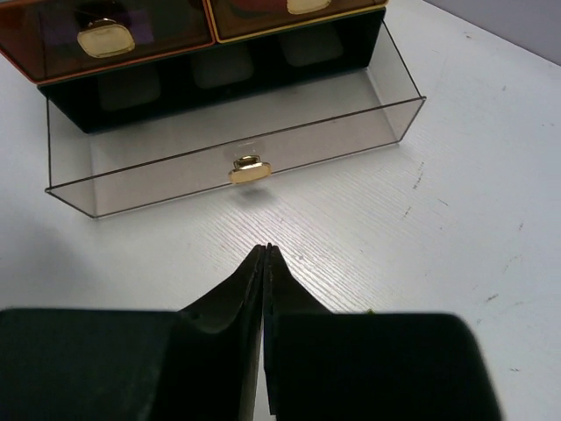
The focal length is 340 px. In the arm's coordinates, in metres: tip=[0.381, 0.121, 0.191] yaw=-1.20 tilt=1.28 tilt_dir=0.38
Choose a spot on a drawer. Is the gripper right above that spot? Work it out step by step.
Drawer: pixel (237, 132)
Spot straight below the gripper: (276, 308)
Offset right in the picture ≈ -0.046 m
Offset up in the picture ≈ 0.185 m
Picture right, in the arm's axes = (cos(yaw), sin(yaw)) = (cos(-1.20), sin(-1.20)) = (0.362, -0.932)
Picture up, in the arm's axes = (-sin(yaw), cos(yaw)) = (0.932, 0.362)
Move = offset right × picture right + offset up × picture up = -0.046 × (0.362, -0.932) + 0.185 × (0.932, 0.362) = (0.156, 0.110) m
New position = tip + move = (0.381, 0.121) + (0.156, 0.110) = (0.537, 0.231) m
Length of the move = √(0.156² + 0.110²) = 0.191 m
Lined up (within 0.02 m)? 0.191 ≥ 0.02, so no
